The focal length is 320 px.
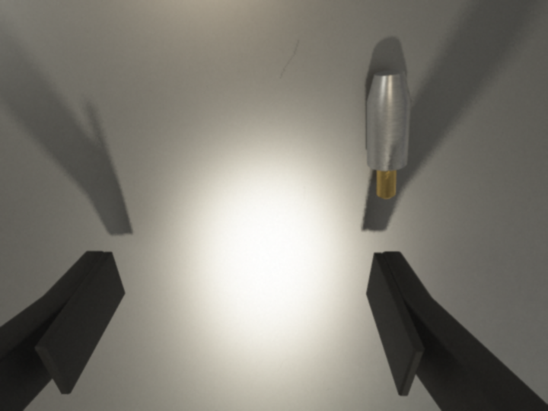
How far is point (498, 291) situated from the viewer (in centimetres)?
12.8

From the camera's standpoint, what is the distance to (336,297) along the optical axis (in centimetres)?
12.9

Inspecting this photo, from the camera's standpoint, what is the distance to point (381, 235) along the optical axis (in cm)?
11.4

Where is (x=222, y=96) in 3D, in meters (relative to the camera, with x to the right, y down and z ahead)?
(-0.014, -0.030, 0.089)

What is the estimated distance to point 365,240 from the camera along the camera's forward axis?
115 mm

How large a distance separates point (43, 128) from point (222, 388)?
0.449ft

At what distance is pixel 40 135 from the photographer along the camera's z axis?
0.10 metres

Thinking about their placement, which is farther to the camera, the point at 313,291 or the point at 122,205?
the point at 313,291

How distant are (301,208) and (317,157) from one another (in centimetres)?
1.9

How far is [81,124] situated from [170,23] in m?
0.04

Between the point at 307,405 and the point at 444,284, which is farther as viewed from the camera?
the point at 307,405

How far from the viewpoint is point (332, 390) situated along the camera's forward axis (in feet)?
0.53

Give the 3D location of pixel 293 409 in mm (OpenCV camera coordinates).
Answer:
(10, 107, 170)

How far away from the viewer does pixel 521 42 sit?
0.08 metres

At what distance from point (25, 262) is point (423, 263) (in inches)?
5.76

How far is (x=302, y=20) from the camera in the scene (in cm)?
8.0

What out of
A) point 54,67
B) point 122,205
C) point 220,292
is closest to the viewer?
point 54,67
